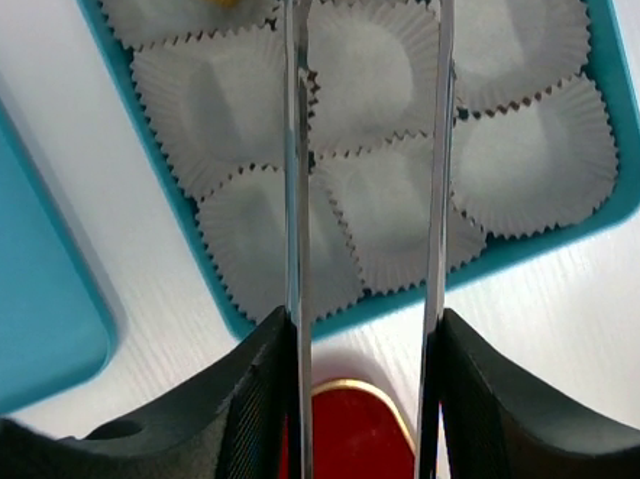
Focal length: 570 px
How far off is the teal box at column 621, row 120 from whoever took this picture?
226 millimetres
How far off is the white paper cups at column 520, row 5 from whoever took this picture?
243 millimetres
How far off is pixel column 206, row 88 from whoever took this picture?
263 millimetres
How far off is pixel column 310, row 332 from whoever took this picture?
247 millimetres
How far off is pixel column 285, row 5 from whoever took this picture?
231 millimetres
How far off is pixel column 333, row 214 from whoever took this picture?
248 millimetres
